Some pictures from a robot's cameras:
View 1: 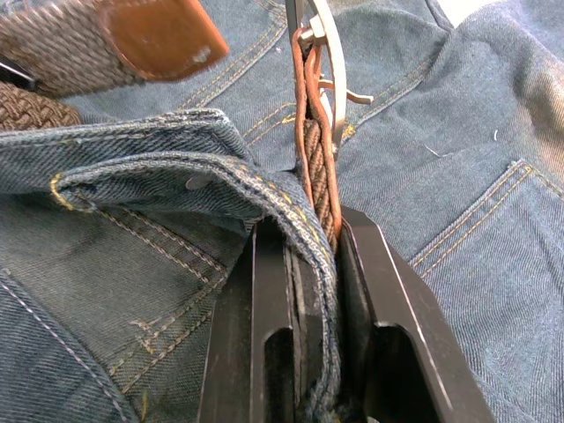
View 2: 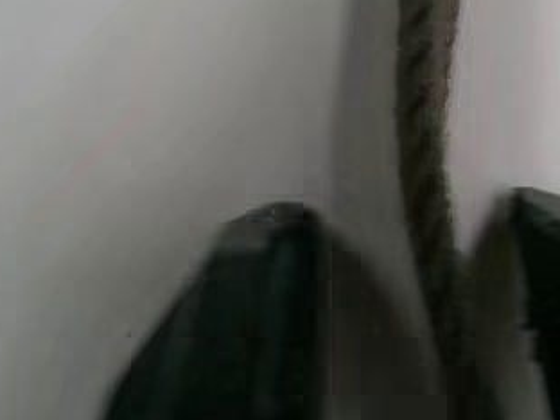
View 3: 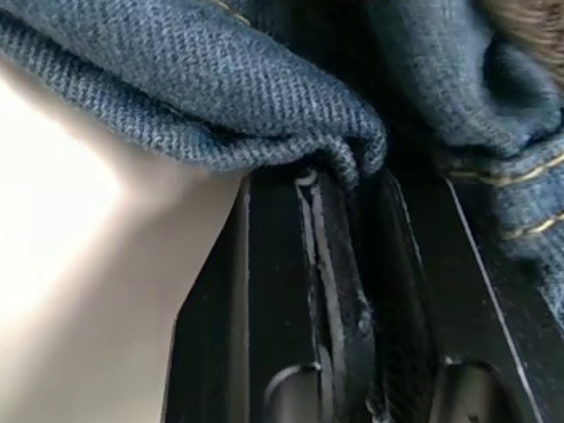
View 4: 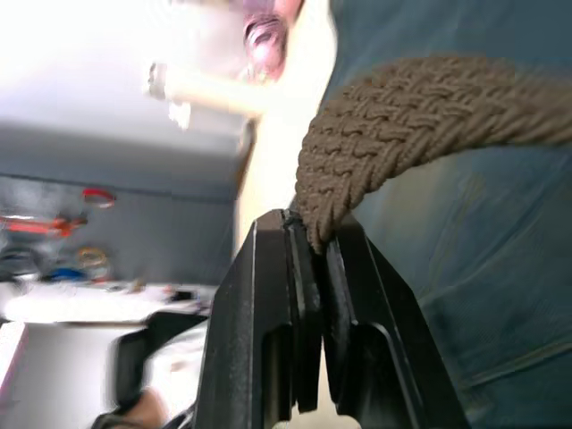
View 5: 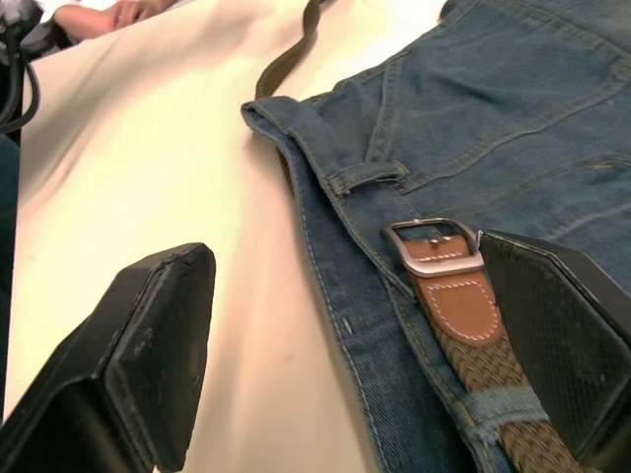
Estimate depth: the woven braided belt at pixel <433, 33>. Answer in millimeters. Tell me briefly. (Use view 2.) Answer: Maybe 89 millimetres.
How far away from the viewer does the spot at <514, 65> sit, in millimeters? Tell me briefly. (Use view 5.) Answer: Approximately 289 millimetres.
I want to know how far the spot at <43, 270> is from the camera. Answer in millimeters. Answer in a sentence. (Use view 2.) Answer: It's 100 millimetres away.
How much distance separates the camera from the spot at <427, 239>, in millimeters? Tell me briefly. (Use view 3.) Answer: Close to 66 millimetres.
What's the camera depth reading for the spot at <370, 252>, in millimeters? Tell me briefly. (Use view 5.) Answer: 184 millimetres from the camera.
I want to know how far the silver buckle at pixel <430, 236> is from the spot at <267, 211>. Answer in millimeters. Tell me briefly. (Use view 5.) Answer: Best guess: 100 millimetres.
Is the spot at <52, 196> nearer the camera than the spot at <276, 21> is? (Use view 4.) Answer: no
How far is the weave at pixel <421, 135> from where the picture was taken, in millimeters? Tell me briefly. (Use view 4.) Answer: Roughly 65 millimetres from the viewpoint.
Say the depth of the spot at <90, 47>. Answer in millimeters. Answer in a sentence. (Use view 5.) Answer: I'd say 432 millimetres.
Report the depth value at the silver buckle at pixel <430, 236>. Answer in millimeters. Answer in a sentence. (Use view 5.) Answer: The depth is 186 millimetres.
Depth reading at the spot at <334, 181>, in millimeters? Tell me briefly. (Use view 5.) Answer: Looks like 211 millimetres.
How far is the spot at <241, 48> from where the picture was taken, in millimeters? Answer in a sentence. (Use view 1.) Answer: The camera is 212 millimetres from the spot at <241, 48>.
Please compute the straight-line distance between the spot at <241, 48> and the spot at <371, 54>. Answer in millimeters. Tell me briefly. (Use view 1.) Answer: About 80 millimetres apart.
